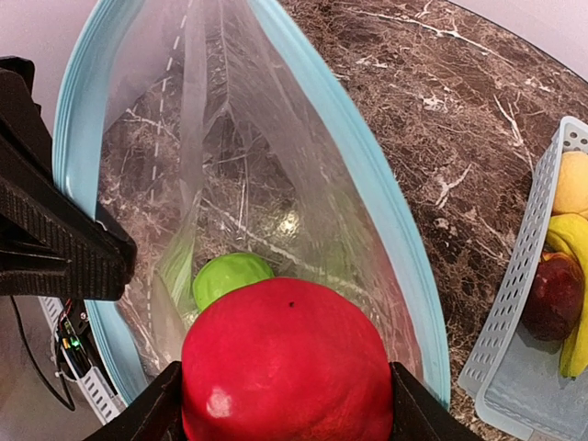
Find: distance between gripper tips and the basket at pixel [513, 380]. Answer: 279 mm in a straight line.
